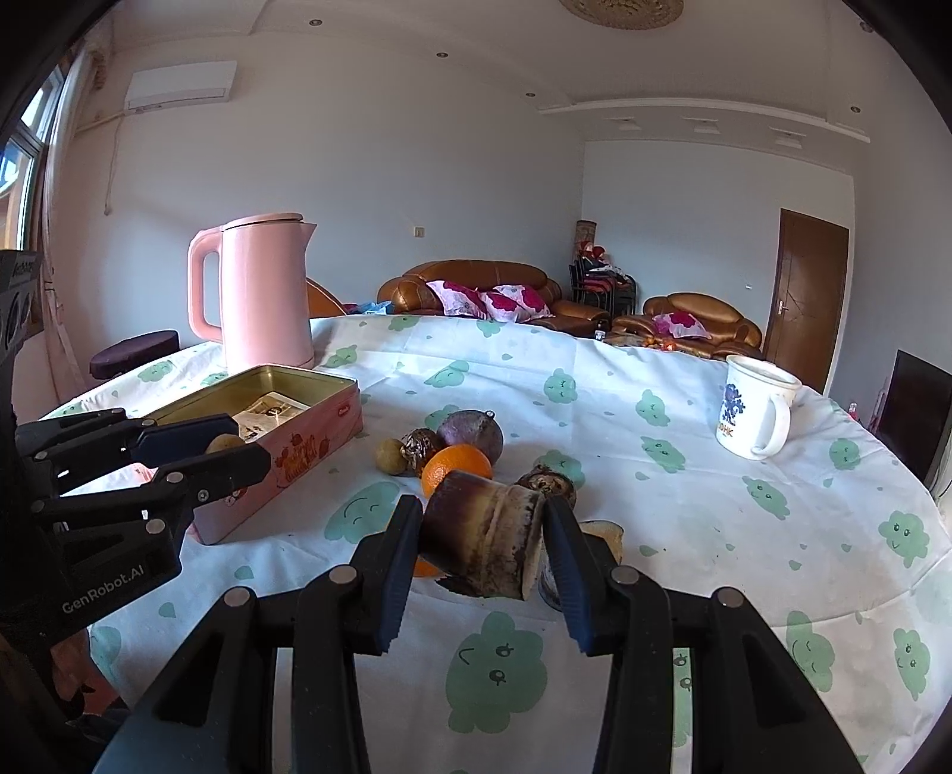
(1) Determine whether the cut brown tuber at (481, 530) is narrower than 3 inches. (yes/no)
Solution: yes
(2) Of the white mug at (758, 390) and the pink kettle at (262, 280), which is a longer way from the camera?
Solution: the pink kettle
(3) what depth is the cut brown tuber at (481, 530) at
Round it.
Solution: 4 inches
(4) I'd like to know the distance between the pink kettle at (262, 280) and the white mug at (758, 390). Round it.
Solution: 23 inches
